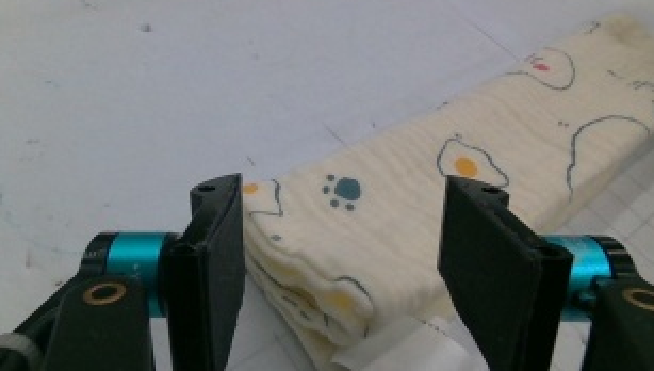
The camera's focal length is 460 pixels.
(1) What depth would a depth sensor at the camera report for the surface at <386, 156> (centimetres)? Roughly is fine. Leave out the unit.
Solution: 19
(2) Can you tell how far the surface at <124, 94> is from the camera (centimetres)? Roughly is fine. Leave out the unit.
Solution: 20
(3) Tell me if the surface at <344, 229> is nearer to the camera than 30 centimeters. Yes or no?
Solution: yes
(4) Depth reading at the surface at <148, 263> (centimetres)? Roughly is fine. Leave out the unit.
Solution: 8
